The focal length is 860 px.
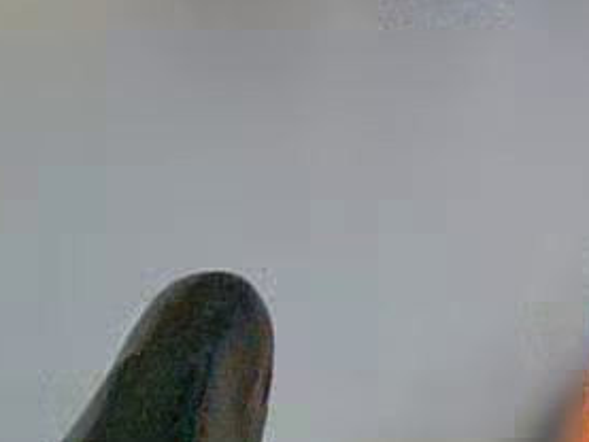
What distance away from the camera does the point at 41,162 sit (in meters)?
0.29

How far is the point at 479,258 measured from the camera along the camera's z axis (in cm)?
22.5

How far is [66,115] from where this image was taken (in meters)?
0.33

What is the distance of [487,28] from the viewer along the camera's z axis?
1.332ft

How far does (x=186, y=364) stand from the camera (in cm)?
7.7

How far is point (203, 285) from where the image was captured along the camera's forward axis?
0.09 meters

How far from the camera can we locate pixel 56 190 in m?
0.27

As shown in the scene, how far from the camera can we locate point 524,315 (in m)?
0.20

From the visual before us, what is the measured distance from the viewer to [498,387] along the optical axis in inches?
6.98
